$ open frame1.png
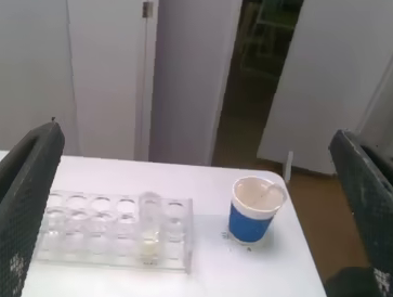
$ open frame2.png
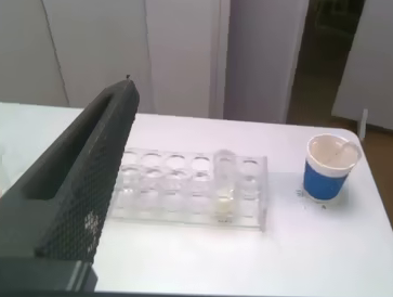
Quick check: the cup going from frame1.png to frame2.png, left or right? Right
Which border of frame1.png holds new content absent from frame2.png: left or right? Right
